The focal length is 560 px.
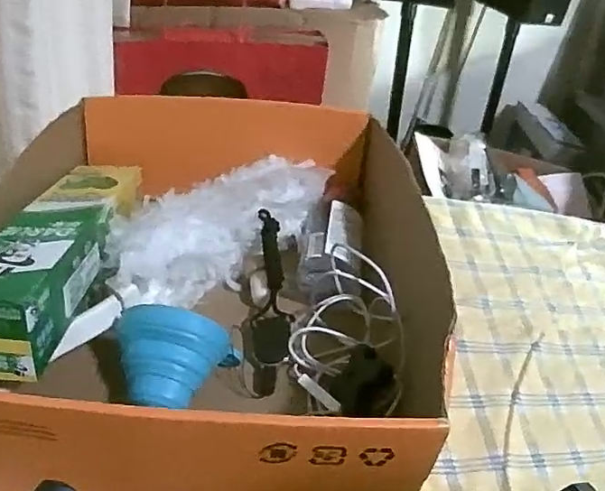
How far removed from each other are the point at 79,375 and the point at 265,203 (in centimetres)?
16.2

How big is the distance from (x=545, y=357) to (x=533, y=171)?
651mm

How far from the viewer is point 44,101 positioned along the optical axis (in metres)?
0.416

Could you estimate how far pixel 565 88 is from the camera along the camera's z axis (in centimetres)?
114.2

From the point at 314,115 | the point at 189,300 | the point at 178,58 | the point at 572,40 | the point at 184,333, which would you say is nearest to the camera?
the point at 184,333

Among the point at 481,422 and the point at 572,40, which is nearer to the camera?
the point at 481,422

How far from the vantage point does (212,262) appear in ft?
1.110

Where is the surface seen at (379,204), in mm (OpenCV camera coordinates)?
(55, -30, 394)

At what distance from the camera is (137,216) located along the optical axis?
334 mm

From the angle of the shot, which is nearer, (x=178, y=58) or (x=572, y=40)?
(x=178, y=58)

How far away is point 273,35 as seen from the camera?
0.709 metres

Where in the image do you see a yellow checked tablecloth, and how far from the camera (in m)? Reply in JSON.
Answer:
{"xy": [573, 398], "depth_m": 0.327}

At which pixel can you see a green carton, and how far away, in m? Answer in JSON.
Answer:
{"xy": [13, 299], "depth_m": 0.208}

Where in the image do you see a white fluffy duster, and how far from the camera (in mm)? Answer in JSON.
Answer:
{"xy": [212, 226], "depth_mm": 342}

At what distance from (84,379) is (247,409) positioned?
9.7 cm

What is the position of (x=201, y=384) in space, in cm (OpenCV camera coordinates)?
(-5.3, 7.2, 28.0)

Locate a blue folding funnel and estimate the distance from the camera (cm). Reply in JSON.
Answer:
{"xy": [172, 357], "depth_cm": 26.9}

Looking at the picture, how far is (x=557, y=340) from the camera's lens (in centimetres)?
37.1

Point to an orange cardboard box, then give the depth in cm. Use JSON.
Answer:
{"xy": [176, 461], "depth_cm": 19.9}

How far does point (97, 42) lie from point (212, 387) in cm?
42.3

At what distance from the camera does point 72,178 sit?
1.224 feet

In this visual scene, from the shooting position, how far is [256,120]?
0.422 m
